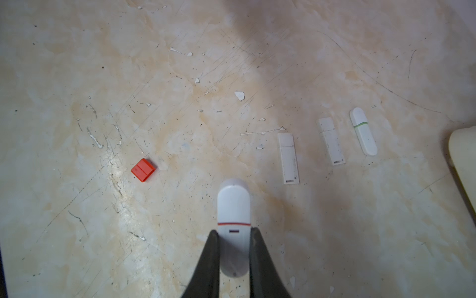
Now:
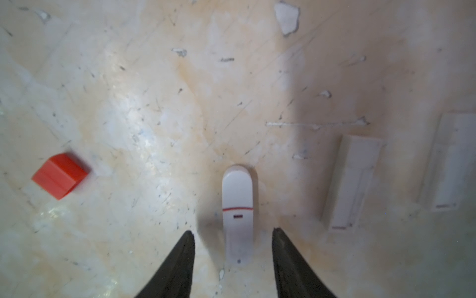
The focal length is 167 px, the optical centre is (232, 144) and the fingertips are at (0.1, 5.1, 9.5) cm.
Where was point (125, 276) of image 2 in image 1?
[168, 242]
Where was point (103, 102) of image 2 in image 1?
[167, 133]
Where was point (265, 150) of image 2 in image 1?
[242, 146]
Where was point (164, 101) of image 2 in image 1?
[194, 130]
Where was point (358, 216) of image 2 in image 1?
[297, 173]
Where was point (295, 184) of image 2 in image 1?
[261, 163]
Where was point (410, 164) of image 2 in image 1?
[314, 145]
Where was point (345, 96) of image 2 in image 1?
[271, 119]
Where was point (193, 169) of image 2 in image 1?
[208, 160]
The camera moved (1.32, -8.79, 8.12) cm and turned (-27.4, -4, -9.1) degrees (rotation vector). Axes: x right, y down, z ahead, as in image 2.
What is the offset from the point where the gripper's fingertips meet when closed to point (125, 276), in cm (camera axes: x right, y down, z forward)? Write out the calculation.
Same point in image 1: (168, 242)
Lens distortion: small
Corrected for the turn = (168, 242) rotated by (27.4, 4, 9.1) degrees = (182, 144)
Parallax in y = 144 - 276 = -132 px
Pixels from centre = 144 - 144 = 0 px
Depth = (focal length · move down - pixels from centre · move ahead) / parallax = (167 · (-8.79) - 0 · 8.12) / (-132) = (-1467.93 - 0) / (-132) = -1467.93 / (-132) = 11.1 cm
Right of the camera ≈ -7.1 cm
Down from the camera ≈ 8.2 cm
Offset = (right, down, depth) - fingertips = (-7.1, 8.2, 11.1) - (0.1, 5.1, 9.5) = (-7.2, 3.1, 1.6) cm
Between the fingers? no
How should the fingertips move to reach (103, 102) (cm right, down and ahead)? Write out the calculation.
Same point in image 1: (167, 133)
Lens distortion: small
Corrected for the turn = (167, 133) rotated by (27.4, 4, 9.1) degrees = (180, 33)
Parallax in x = 180 - 103 = 77 px
Pixels from centre = 180 - 232 = -52 px
Depth = (focal length · move right - pixels from centre · move ahead) / parallax = (167 · 1.32 - (-52) · 8.12) / 77 = (220.44 - (-422.24)) / 77 = 642.68 / 77 = 8.3 cm
Right of the camera ≈ -6.5 cm
Down from the camera ≈ -1.9 cm
Offset = (right, down, depth) - fingertips = (-6.5, -1.9, 8.3) - (0.1, 5.1, 9.5) = (-6.6, -7.0, -1.2) cm
Between the fingers? no
